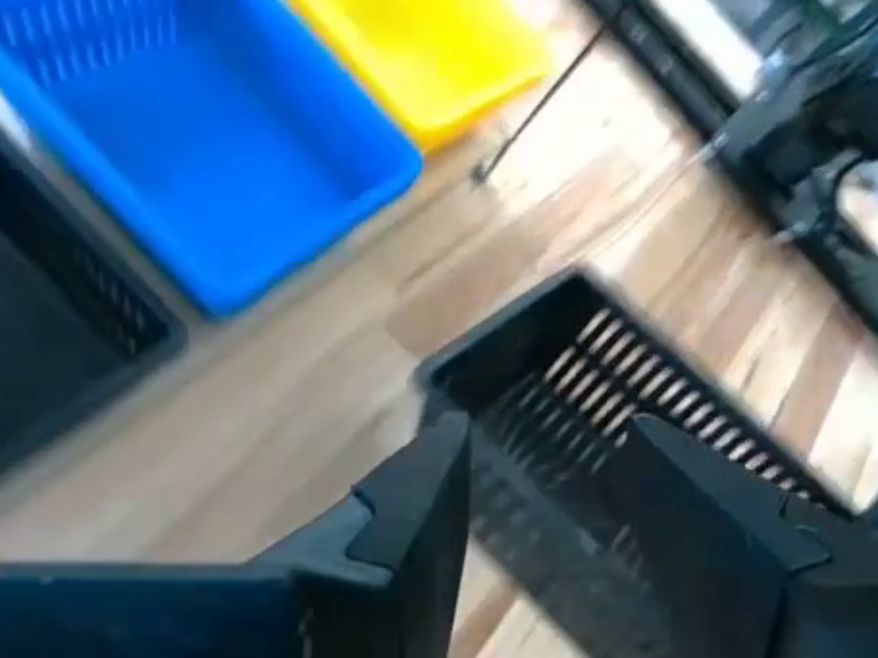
<question>What direction, left or right, puts the gripper in line with the yellow basket at (x=441, y=50)?</question>
<answer>left</answer>
<question>How far should the hand move laterally to line up with the black basket at (x=25, y=329), in inches? Digits only. Count right as positive.</question>
<answer>-8.9</answer>
<question>Give me the depth of the black basket at (x=25, y=329). Answer in inches. Digits only.</question>
<answer>11.0</answer>
